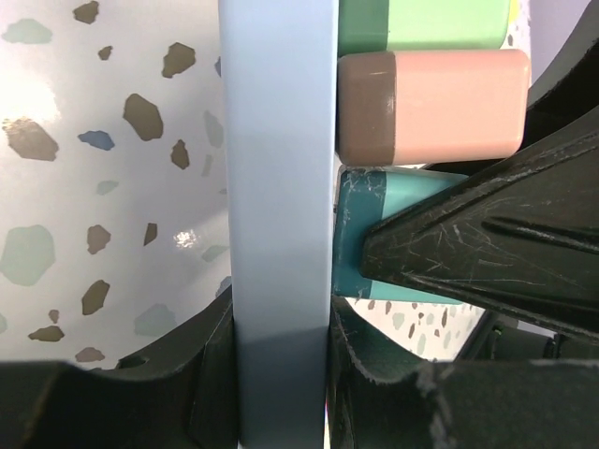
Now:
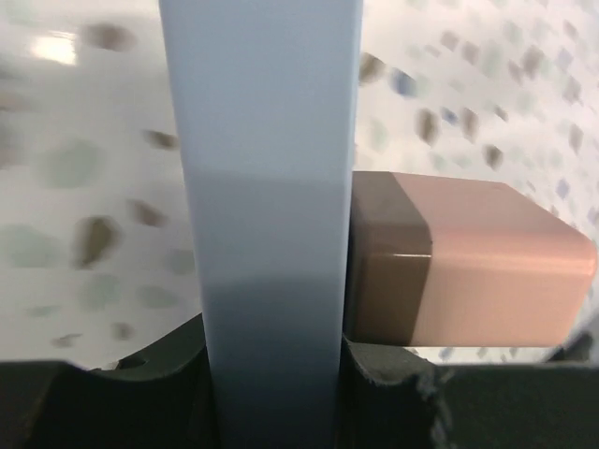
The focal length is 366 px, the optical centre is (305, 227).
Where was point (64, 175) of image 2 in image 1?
out of view
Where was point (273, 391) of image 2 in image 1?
moved
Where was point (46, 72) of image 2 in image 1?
out of view
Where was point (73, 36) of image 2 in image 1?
out of view
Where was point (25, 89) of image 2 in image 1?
out of view
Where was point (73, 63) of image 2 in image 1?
out of view
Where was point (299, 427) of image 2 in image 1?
moved
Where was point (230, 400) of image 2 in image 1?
on the gripper
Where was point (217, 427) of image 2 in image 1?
on the gripper
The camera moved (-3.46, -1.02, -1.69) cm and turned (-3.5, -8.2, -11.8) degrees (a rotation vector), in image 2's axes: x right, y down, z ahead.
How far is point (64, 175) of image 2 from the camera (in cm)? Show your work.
Match in image 1: out of view, so can't triangulate
Depth by eye ≈ 12.2 cm
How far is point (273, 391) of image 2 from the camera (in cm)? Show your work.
Match in image 1: it moved, so can't triangulate
Depth by eye ≈ 7.5 cm
